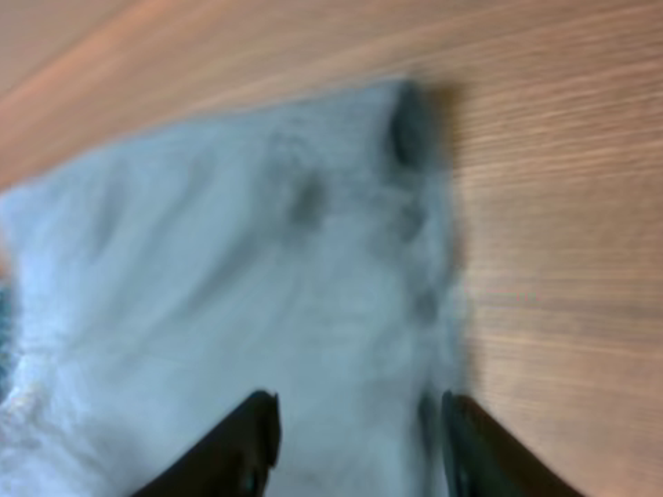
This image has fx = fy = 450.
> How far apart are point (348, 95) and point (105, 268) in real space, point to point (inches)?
10.5 in.
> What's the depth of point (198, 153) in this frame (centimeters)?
30.1 cm.
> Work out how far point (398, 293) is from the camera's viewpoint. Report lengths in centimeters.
20.9 cm.
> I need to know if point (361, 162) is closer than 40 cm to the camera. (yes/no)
Yes.
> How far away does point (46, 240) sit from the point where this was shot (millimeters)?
455 mm.
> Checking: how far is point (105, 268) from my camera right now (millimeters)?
381 mm.
